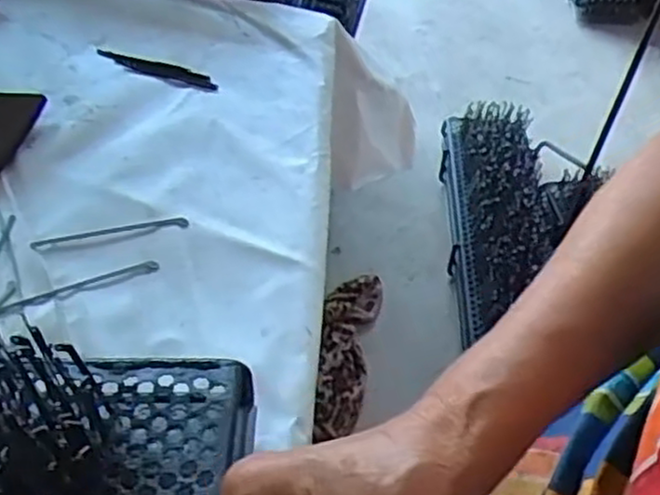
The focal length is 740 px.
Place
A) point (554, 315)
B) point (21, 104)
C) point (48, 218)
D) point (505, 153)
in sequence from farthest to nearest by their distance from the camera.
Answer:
point (505, 153) → point (21, 104) → point (48, 218) → point (554, 315)

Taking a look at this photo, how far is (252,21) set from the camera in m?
0.737

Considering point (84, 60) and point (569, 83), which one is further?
point (569, 83)

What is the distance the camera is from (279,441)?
447 millimetres

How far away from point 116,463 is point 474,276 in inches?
31.90

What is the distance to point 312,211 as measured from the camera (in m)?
0.570

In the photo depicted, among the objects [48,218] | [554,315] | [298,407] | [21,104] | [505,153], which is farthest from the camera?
[505,153]

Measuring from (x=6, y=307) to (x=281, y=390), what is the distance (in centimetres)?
20.2

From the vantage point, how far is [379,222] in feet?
4.213

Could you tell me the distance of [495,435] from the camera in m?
0.271

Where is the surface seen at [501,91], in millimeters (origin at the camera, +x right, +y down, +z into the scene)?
(366, -334, 1585)

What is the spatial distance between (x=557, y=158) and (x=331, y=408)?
1.922 feet

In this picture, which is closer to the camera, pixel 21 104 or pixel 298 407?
pixel 298 407

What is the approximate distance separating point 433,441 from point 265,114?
0.432 meters

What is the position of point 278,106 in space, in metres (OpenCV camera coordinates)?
(-0.045, -0.123, 0.652)

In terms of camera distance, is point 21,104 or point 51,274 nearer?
point 51,274

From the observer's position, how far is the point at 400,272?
48.57 inches

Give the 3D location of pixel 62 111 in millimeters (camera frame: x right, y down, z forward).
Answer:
(-228, -116, 641)

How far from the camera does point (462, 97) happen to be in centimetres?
155.5

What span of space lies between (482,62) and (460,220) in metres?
0.554

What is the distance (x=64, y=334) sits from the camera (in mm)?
494

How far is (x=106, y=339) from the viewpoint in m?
0.493

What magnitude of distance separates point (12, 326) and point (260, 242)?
176 mm
